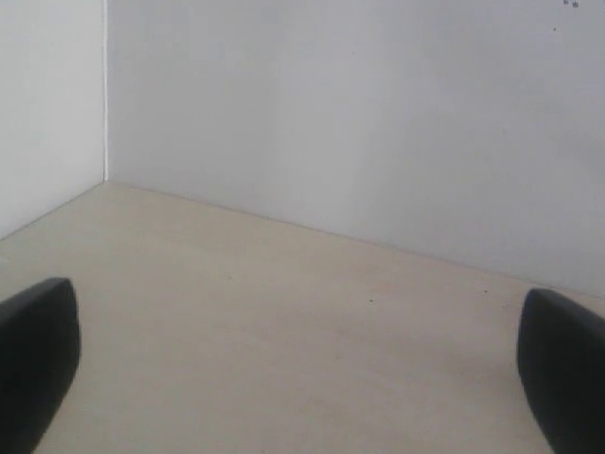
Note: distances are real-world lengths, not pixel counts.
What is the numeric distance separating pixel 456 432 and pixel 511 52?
393 millimetres

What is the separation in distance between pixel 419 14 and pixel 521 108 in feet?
0.510

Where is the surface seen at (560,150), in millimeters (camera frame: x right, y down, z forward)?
(292, -87, 616)

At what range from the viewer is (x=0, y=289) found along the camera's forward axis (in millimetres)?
557

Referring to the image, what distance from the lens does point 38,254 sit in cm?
62.2

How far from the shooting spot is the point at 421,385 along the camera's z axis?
49.6cm

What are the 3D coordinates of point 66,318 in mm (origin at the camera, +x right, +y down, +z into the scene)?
(-48, 18, 114)

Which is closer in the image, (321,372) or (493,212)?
(321,372)

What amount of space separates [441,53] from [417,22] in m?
0.044

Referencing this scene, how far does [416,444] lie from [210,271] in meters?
0.298

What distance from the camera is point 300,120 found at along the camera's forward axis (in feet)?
2.260

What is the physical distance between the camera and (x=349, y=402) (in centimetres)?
46.8

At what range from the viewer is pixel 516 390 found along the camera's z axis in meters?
0.506

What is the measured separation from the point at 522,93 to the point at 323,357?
14.25 inches

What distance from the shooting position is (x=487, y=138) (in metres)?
0.632

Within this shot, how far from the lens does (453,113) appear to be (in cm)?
63.1

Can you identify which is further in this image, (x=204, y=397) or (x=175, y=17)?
(x=175, y=17)

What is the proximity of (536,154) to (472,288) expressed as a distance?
0.174 metres

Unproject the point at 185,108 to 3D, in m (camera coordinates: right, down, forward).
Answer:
(-0.156, -0.159, 0.728)

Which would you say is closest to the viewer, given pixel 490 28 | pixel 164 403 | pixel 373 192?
pixel 164 403

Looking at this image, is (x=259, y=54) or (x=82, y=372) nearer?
(x=82, y=372)

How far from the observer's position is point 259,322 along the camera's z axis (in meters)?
0.554

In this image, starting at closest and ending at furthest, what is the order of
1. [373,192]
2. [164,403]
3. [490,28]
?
[164,403], [490,28], [373,192]
